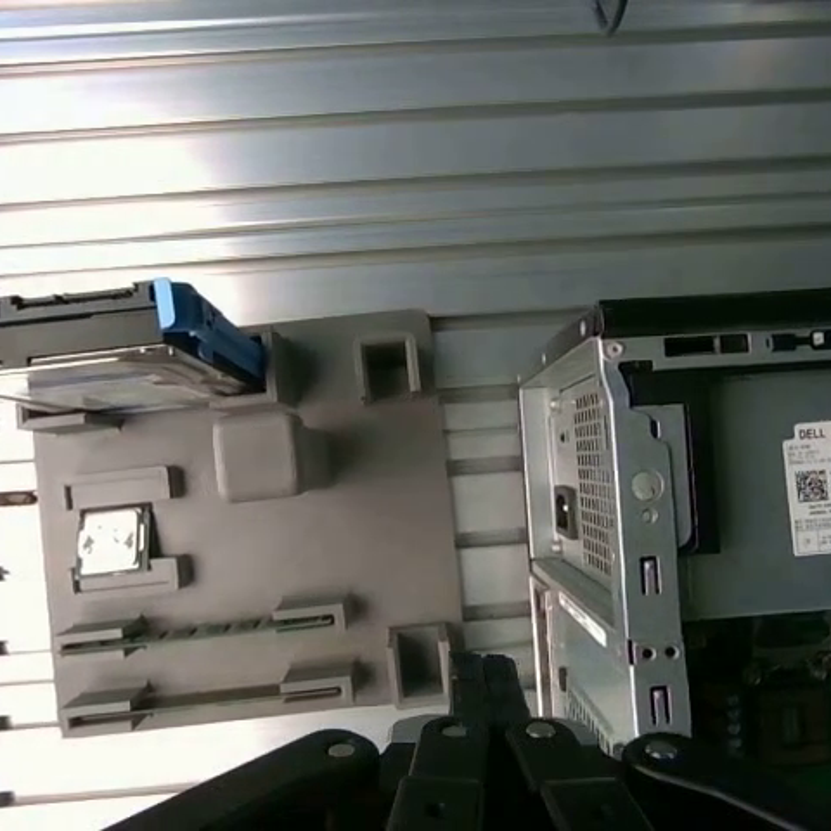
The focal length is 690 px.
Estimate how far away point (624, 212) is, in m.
0.383
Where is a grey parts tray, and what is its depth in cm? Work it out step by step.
Position in the image: (293, 584)
Edges: (45, 550), (451, 502)
Apparent size = sqrt((451 - 45)^2 + (550 - 502)^2) = 409 px
Real size: about 21.7 cm
Distance from the camera = focal length * real size / apparent size = 690 * 21.7 / 409 = 36.6 cm
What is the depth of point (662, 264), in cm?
38.2
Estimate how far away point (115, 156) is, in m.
0.378
